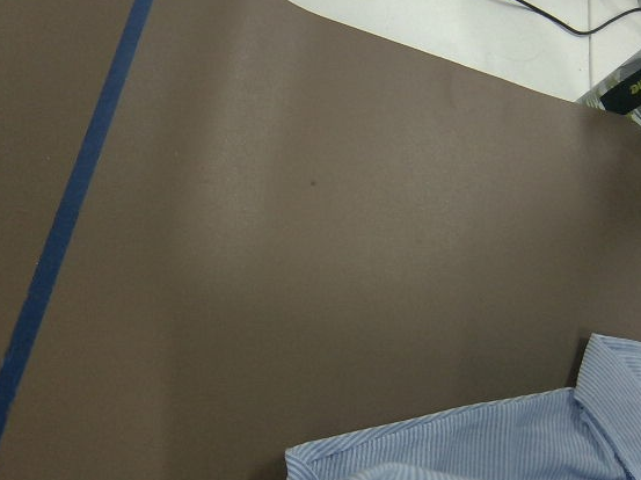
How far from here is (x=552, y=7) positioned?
562mm

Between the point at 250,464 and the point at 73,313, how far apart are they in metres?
0.111

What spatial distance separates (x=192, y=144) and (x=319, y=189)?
2.94 inches

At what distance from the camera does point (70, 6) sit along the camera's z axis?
29.8 centimetres

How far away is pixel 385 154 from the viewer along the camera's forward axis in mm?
329

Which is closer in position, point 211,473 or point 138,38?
point 211,473

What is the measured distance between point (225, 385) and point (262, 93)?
166mm

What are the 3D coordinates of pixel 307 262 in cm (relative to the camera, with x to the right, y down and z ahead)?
(-0.7, 1.2, 29.5)

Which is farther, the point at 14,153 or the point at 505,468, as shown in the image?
the point at 505,468

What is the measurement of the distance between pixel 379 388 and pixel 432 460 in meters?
0.045

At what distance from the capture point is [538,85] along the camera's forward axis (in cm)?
52.6

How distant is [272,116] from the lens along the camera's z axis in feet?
1.032

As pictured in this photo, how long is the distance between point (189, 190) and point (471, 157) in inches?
7.06

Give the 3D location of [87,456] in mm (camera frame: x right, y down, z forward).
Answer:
(-104, 96, 241)

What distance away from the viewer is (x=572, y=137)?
37.5cm

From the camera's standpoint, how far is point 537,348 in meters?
0.321

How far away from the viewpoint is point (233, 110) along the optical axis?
308 millimetres

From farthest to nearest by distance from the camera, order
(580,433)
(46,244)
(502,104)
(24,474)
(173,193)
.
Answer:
(502,104), (580,433), (173,193), (46,244), (24,474)

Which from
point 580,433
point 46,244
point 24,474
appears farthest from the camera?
point 580,433

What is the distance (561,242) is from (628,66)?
0.513ft

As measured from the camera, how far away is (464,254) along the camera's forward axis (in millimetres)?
325

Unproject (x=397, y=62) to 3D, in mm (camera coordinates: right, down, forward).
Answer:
(50, -117, 352)

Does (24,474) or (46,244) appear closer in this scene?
(24,474)
